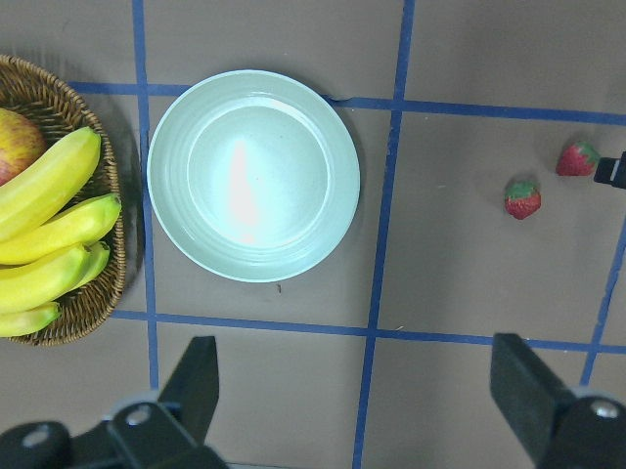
With 40 centimeters more along my pointing direction, would I still be short of the plate near (x=253, y=176)? True or false?
False
For a straight-on approach to the plate near (x=253, y=176), what lateral and vertical repositioning does the gripper need first?
8.3 centimeters left / 3.4 centimeters up
